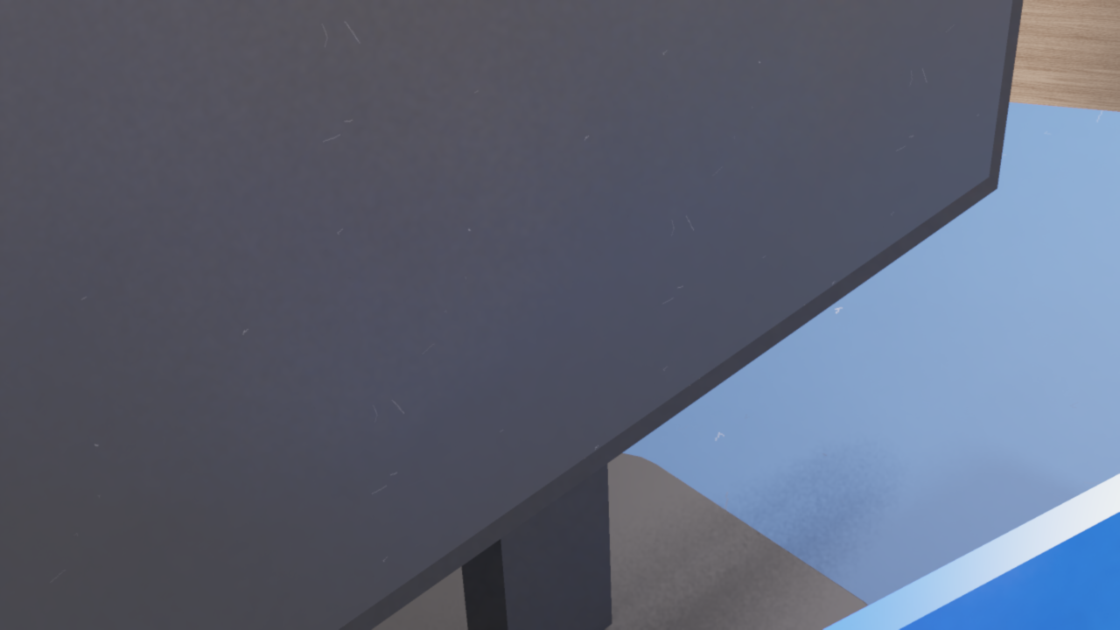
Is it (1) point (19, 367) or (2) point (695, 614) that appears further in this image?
(2) point (695, 614)

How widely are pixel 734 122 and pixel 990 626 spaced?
0.195 metres

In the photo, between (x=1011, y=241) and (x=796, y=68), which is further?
(x=1011, y=241)

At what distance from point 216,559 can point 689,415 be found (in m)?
0.358

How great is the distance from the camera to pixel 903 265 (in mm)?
948

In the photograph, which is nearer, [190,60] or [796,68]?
[190,60]

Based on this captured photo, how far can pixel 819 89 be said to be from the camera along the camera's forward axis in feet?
2.187

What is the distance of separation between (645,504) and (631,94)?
0.870ft

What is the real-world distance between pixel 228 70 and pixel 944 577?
0.989 ft

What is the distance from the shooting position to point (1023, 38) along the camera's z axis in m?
2.750

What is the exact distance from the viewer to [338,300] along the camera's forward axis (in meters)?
0.534

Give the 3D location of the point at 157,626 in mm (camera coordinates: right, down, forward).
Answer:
(-119, 92, 541)

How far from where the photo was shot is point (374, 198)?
1.726ft

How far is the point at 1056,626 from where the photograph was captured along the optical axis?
660 millimetres

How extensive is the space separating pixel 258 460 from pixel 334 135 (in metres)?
0.103

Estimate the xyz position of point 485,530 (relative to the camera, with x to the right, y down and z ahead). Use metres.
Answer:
(-0.026, 0.075, 0.641)

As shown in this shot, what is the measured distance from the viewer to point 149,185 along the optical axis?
46.5cm

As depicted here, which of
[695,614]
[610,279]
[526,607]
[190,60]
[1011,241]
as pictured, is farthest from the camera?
[1011,241]

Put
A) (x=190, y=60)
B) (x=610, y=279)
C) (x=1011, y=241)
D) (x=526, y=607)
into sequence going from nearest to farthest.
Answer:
(x=190, y=60), (x=610, y=279), (x=526, y=607), (x=1011, y=241)

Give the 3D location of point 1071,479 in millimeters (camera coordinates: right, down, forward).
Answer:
(229, 73, 822)

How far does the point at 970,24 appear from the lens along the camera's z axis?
2.374ft

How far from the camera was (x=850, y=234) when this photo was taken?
729 mm

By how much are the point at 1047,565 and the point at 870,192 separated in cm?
17.0
